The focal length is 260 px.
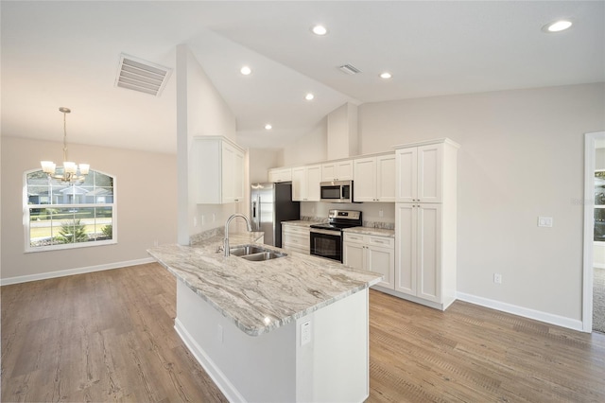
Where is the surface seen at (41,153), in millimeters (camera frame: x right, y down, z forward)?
(-4677, -854, 4668)

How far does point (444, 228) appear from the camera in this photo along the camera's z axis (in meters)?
3.41

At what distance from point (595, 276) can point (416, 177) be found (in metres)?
4.12

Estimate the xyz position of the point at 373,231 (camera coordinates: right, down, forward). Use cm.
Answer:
(116, 48, 423)

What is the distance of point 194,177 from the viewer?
3.03 metres

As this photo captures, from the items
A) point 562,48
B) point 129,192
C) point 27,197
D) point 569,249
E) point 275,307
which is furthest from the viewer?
point 129,192

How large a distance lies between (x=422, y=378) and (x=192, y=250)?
239cm

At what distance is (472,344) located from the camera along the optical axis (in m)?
2.64

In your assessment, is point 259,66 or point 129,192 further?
point 129,192

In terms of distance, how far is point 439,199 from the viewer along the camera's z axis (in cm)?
338

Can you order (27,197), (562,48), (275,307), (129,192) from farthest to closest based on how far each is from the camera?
(129,192), (27,197), (562,48), (275,307)

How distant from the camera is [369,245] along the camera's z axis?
13.5 feet

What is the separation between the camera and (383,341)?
106 inches

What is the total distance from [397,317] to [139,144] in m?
5.63

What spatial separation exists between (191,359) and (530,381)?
9.59ft

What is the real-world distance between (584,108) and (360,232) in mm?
2982

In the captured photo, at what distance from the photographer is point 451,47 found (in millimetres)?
2473

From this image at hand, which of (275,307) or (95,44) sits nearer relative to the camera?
(275,307)

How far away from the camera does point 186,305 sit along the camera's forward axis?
106 inches

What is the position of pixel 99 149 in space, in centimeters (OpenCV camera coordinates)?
(-407, -104, 524)

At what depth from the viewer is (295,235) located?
5504 millimetres

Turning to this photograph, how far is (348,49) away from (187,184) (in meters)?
2.24

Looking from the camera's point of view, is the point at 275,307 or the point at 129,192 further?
the point at 129,192
